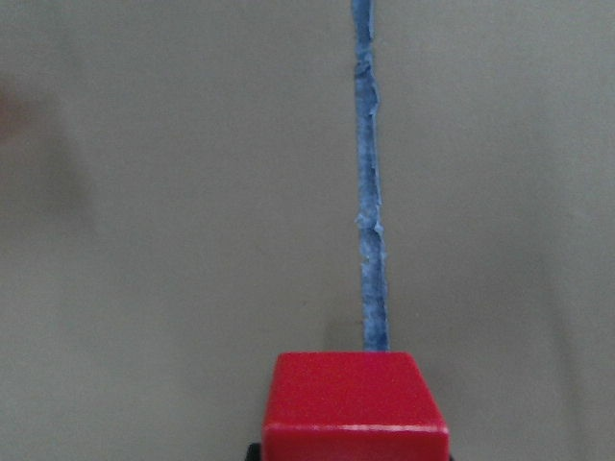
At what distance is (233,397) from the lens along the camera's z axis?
18.5cm

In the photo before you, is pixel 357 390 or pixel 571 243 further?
pixel 571 243

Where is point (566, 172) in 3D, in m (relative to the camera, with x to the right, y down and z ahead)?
(0.097, -0.021, 0.168)

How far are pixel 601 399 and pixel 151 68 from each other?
8.71 inches

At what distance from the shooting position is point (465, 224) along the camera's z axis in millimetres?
172

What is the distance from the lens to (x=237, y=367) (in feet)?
0.61

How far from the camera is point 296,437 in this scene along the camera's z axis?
112 millimetres

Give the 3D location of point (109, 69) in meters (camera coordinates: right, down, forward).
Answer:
(-0.084, -0.067, 0.187)

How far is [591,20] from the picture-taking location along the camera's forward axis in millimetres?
165

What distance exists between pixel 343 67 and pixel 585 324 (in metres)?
0.14

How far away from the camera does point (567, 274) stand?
0.17 metres

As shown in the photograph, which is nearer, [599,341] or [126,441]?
[599,341]

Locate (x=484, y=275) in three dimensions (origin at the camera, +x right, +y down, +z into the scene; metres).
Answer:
(0.068, 0.018, 0.172)

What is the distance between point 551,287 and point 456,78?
8.8cm

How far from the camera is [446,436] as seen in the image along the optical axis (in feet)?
0.37

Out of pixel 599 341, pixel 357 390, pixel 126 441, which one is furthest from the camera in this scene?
pixel 126 441

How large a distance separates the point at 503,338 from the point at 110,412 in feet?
0.55

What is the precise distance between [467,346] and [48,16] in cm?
22.2

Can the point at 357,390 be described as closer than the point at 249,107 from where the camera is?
Yes

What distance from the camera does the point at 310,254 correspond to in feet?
0.59

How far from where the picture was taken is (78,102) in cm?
18.9

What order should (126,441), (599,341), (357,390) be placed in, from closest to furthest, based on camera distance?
(357,390) < (599,341) < (126,441)

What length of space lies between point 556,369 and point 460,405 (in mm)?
39
